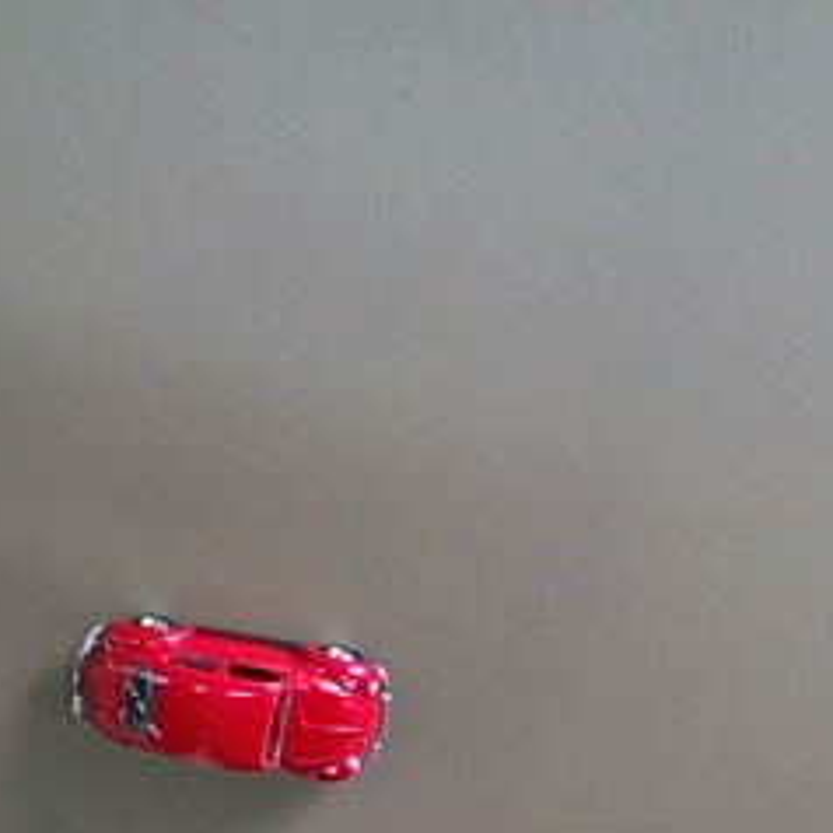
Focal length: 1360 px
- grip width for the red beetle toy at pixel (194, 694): 4.5 centimetres
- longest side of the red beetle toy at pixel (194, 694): 11.0 centimetres
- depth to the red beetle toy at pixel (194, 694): 46.0 centimetres
